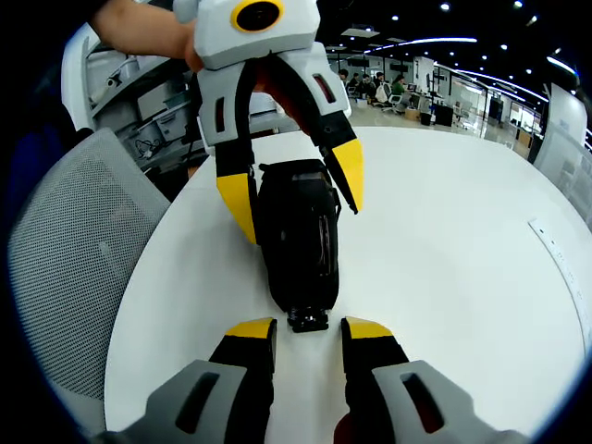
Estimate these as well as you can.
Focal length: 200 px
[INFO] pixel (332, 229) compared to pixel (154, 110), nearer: pixel (332, 229)
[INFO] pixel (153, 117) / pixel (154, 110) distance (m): 1.45
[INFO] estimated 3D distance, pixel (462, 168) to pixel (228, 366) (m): 0.44
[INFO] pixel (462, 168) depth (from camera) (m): 0.28
